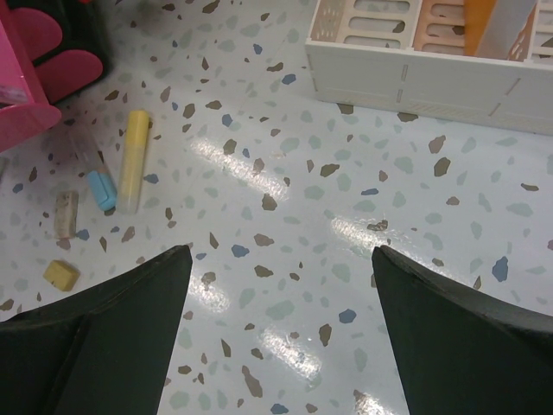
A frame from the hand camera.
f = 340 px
To find the small tan cube seen at (x=60, y=274) in a copy of this photo flipped top-to-bottom, should you look on the left or right? Left
In standard image coordinates, where y grows downward, which of the small tan cube seen at (x=60, y=274) or the blue cap seen at (x=100, y=183) has the smaller y value? The blue cap
